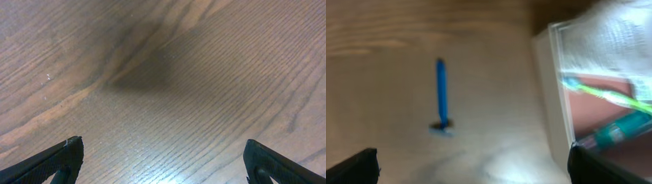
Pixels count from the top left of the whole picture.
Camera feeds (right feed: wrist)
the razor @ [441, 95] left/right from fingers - left 44 mm
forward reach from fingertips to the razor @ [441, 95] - 207 mm
